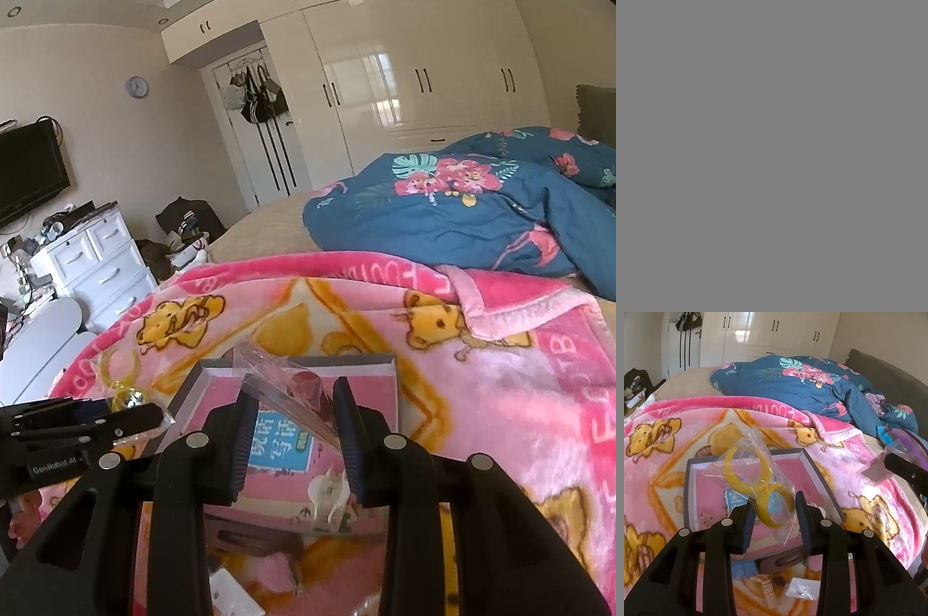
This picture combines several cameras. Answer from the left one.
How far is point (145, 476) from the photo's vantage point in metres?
0.061

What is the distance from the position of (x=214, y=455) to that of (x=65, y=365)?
1.407m

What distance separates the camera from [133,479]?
0.058m

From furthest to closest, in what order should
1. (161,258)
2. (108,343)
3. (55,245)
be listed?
(161,258), (55,245), (108,343)

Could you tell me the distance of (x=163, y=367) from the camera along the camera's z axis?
1.677 feet

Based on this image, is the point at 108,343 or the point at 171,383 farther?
the point at 108,343

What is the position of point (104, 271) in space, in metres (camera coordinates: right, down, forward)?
(-1.066, -0.200, 1.283)

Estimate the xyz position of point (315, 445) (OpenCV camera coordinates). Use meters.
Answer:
(0.009, 0.159, 0.319)

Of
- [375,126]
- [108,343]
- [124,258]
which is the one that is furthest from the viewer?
[375,126]

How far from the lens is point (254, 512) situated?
0.849 ft

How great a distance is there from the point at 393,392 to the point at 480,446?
136 mm

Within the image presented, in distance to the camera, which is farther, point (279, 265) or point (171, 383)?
point (279, 265)

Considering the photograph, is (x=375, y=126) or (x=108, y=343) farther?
(x=375, y=126)

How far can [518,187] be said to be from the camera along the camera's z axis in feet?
1.320

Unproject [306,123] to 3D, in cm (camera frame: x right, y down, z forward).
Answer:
(-0.2, -162.3, 224.2)

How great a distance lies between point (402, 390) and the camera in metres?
0.354

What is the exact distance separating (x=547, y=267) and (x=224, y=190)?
3165mm

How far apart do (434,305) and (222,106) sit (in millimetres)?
3438

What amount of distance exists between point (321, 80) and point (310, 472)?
106.62 inches

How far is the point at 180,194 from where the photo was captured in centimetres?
234.8

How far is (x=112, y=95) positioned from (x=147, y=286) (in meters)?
1.624

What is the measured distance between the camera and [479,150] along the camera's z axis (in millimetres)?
830

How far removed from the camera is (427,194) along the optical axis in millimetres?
494
